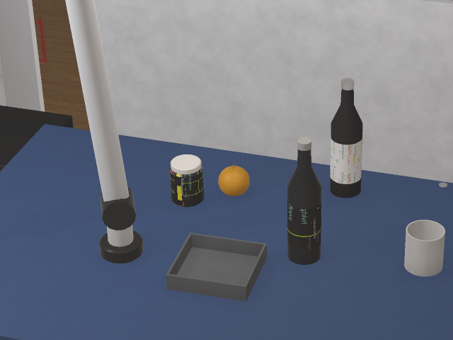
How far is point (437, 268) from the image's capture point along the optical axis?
284.4cm

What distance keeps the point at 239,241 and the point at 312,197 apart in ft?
0.720

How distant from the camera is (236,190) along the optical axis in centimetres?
311.9

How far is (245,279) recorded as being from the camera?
2.851 m

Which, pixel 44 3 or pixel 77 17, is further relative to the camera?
pixel 44 3

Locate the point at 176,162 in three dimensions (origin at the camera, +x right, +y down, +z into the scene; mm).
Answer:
(-120, -18, 3092)

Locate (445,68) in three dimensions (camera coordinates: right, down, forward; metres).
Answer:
(0.582, -0.270, 3.405)

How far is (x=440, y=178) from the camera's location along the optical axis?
11.741 ft

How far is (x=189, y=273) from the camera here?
287.6 centimetres

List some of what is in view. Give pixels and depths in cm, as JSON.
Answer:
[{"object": "tray", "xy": [216, 266], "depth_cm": 289.6}, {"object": "mug", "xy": [424, 248], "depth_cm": 280.7}]

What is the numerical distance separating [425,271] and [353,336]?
10.65 inches

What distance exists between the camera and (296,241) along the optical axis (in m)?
2.871

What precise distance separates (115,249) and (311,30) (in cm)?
93.1

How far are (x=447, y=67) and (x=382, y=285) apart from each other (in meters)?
0.821

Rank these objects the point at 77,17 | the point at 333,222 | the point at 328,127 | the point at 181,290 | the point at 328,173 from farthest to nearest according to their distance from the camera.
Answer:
the point at 328,127
the point at 328,173
the point at 333,222
the point at 181,290
the point at 77,17

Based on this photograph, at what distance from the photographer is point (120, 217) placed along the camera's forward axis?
9.398 ft

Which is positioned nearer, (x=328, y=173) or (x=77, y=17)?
(x=77, y=17)

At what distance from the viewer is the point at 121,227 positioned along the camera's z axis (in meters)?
2.878
